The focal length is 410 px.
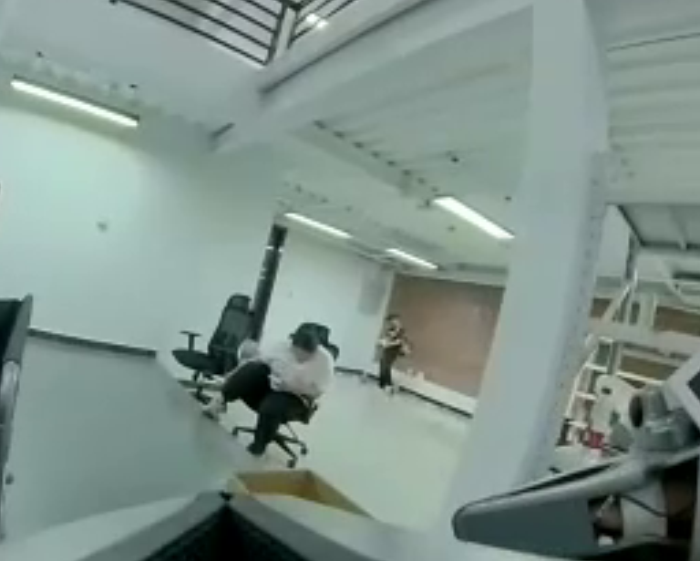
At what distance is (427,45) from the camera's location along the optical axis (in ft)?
6.520

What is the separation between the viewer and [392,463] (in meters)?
3.584

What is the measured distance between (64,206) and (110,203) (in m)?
0.459

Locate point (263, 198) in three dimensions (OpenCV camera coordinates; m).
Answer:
(-0.970, -0.964, 4.699)

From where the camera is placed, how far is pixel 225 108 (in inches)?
124.09

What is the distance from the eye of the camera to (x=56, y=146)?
313.0 cm

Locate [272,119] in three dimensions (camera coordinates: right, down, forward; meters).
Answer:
(-0.576, -1.297, 3.166)

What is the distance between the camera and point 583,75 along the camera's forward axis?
1.368 metres

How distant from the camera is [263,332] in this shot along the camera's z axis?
536.5 cm

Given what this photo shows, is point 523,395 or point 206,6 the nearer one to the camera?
point 523,395

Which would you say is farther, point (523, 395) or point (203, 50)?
point (203, 50)

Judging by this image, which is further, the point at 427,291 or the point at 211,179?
the point at 427,291

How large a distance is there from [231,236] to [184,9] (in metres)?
2.365

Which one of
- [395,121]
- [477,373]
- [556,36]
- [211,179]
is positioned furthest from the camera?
[477,373]

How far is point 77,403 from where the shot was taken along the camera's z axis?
2.111 meters

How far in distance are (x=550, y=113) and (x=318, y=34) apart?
1821mm

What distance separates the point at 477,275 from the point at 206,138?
12.789ft

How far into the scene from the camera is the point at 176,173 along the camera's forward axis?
3.959m

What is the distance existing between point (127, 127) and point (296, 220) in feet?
8.215

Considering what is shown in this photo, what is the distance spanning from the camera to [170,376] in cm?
356.9

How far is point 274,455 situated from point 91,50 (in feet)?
11.075

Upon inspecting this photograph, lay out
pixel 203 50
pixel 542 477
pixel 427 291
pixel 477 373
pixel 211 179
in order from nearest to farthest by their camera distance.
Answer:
pixel 542 477, pixel 203 50, pixel 211 179, pixel 477 373, pixel 427 291

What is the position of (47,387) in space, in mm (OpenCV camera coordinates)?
(-1907, 701, 2133)
